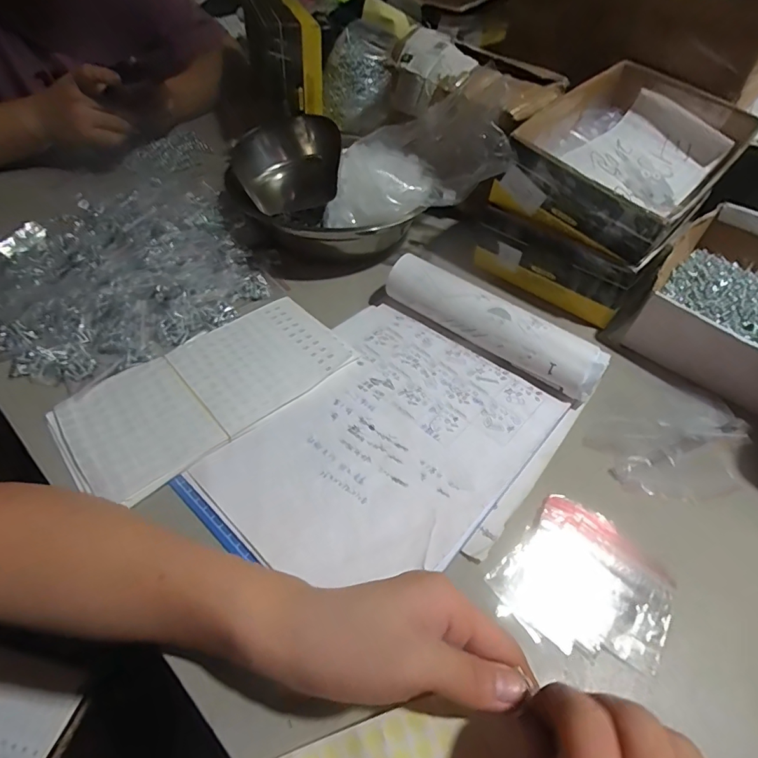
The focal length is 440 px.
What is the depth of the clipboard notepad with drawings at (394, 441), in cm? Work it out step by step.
Edges: (278, 570), (535, 314)
Real size ≈ 30.0 cm
Size in pixels = sqrt((535 - 278)^2 + (570 - 314)^2) = 363 px
Depth = focal length * real size / size in pixels = 440 * 30.0 / 363 = 36.4 cm
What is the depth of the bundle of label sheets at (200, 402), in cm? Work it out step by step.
Edges: (72, 477), (314, 317)
Real size ≈ 25.3 cm
Size in pixels = sqrt((314 - 72)^2 + (477 - 317)^2) = 290 px
Depth = focal length * real size / size in pixels = 440 * 25.3 / 290 = 38.4 cm
